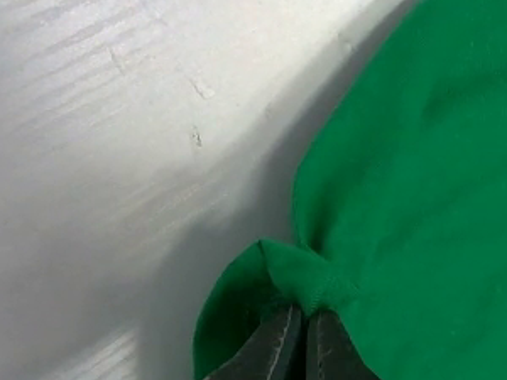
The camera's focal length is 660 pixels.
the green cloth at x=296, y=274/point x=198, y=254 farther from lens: Point x=198, y=254
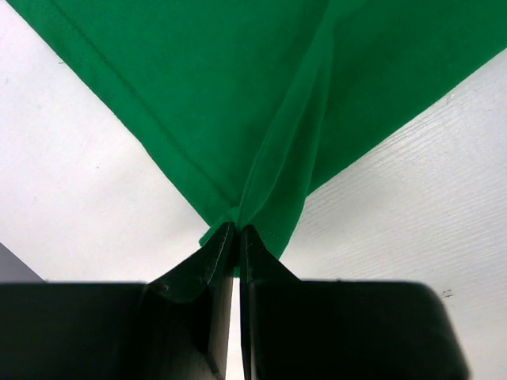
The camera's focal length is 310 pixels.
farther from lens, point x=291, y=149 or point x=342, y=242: Point x=342, y=242
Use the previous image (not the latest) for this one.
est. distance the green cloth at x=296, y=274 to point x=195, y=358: 4.6 centimeters
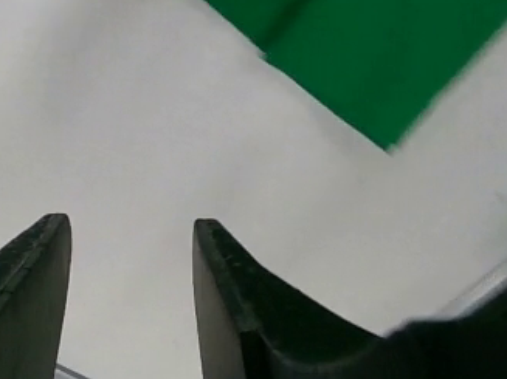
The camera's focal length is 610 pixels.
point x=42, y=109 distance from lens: 26.0 centimeters
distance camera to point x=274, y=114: 27.4 centimeters
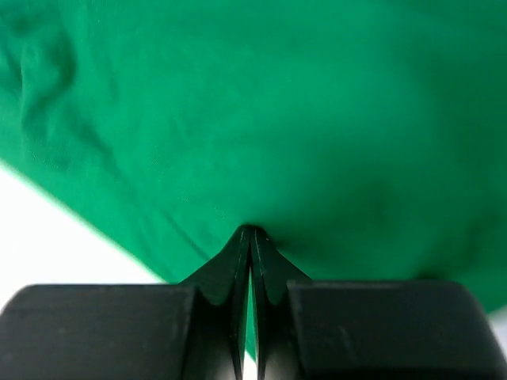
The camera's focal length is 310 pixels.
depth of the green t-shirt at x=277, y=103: 14.1 centimeters
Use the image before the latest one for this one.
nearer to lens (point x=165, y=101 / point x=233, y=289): Point x=233, y=289
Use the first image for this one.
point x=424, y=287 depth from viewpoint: 21.2 centimeters
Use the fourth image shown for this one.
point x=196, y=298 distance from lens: 3.5 centimeters
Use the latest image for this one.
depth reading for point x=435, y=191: 13.0 centimeters
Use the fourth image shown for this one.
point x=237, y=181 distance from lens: 16.3 centimeters
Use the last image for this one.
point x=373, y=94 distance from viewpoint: 12.4 centimeters
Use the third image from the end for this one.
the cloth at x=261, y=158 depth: 16.7 centimeters
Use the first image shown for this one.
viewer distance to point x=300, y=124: 18.7 centimeters
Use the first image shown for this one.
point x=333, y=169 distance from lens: 19.0 centimeters
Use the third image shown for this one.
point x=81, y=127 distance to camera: 26.7 centimeters
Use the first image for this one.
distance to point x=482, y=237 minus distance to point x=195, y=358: 4.1 centimeters
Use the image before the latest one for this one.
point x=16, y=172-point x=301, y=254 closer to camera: Point x=16, y=172
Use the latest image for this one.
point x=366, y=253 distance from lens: 15.0 centimeters
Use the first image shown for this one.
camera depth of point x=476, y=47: 20.6 centimeters
